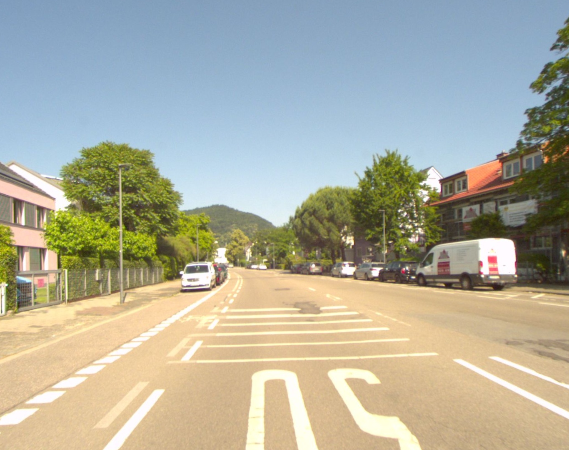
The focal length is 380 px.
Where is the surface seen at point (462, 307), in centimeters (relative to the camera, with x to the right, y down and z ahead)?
(588, 279, 1271)

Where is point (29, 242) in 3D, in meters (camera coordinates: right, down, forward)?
(-16.54, 1.15, 23.69)

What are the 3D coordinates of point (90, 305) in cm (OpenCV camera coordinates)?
(-815, 337, 1519)

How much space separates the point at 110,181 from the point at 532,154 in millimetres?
32615

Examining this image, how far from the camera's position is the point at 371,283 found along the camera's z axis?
86.9 feet

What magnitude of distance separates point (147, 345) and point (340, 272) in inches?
1164

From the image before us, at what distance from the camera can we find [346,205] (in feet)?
152

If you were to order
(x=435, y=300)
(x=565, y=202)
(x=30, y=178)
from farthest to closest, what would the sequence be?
(x=30, y=178) > (x=565, y=202) > (x=435, y=300)

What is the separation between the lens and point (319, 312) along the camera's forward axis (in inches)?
468

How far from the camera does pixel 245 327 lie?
968cm

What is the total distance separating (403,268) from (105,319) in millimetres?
18868

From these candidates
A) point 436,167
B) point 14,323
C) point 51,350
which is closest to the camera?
point 51,350

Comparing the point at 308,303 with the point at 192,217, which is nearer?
the point at 308,303

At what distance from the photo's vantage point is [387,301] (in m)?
14.7

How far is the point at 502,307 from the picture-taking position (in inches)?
495

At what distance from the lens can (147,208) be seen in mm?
28882

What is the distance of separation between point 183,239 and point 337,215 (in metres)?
18.0

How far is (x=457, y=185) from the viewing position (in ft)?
122

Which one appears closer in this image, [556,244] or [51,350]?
[51,350]

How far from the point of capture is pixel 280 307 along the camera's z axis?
13.5 metres

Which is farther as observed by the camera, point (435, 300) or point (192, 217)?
point (192, 217)

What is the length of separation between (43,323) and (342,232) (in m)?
38.9

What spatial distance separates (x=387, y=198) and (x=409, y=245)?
8.59 metres
